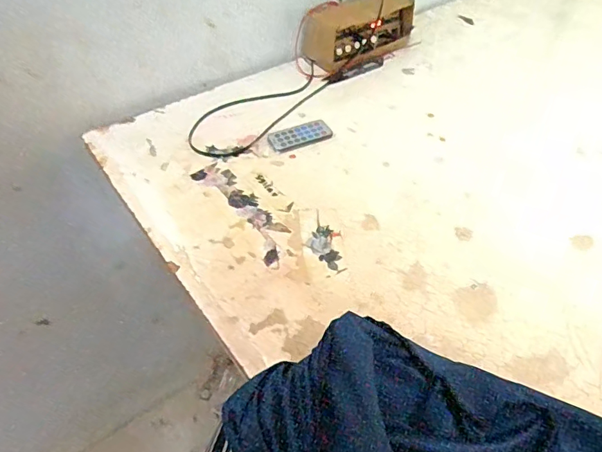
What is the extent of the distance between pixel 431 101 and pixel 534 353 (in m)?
0.41

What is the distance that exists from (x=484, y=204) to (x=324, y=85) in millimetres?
318

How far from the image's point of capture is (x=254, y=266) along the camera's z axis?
496 millimetres

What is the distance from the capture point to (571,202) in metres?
0.54

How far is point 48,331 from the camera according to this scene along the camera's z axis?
905mm

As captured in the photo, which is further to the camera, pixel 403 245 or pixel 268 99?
pixel 268 99

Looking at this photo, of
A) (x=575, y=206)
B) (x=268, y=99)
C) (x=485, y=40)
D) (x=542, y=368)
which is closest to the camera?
(x=542, y=368)

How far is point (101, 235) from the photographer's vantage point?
0.85 metres

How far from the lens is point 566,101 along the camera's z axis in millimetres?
685

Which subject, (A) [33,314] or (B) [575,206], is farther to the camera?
(A) [33,314]

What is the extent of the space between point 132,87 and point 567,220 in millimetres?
589

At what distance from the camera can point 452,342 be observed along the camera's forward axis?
0.42 meters

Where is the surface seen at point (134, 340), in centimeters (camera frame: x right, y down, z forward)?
(-36.8, 25.4, 107.1)

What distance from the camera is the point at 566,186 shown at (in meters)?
0.56

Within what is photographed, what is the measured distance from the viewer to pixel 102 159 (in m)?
0.61

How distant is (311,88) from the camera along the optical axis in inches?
28.07

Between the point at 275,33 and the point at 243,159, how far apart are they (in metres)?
0.25

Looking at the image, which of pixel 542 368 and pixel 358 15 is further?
pixel 358 15

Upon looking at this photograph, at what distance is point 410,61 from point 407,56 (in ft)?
0.05

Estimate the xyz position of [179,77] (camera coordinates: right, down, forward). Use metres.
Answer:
(-0.175, -0.217, 0.694)

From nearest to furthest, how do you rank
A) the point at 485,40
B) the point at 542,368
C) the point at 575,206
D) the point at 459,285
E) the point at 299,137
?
1. the point at 542,368
2. the point at 459,285
3. the point at 575,206
4. the point at 299,137
5. the point at 485,40

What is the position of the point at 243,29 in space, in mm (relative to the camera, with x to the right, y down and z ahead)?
(-85, -293, 704)

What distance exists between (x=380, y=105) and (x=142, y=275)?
621 mm
